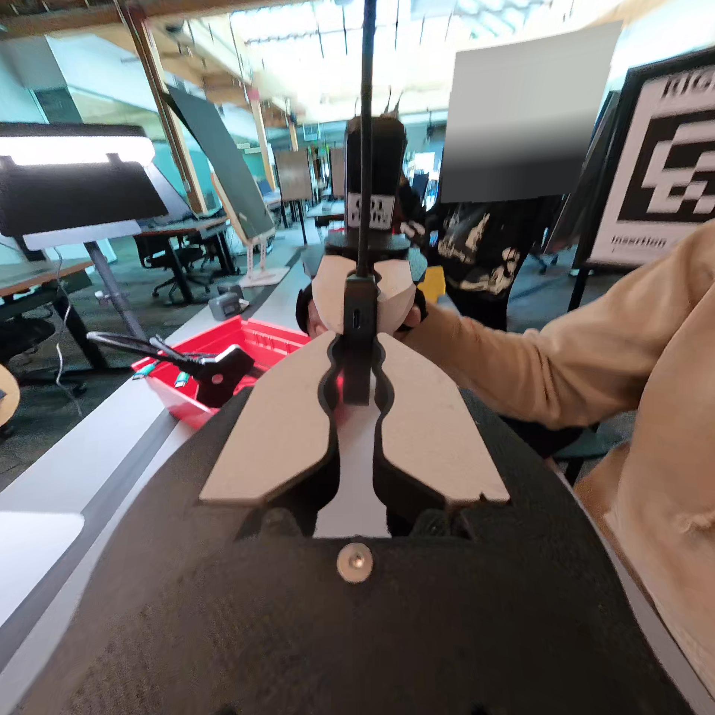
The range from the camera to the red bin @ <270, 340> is 0.589 m.
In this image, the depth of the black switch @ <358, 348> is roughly 0.135 m.
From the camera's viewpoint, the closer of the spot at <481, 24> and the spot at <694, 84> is the spot at <694, 84>.
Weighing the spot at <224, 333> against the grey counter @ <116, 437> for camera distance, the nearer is the grey counter @ <116, 437>.
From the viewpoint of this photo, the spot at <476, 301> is 1.013 m away.
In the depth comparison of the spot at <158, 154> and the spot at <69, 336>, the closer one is the spot at <69, 336>.
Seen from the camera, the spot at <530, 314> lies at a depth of 2.319 m.
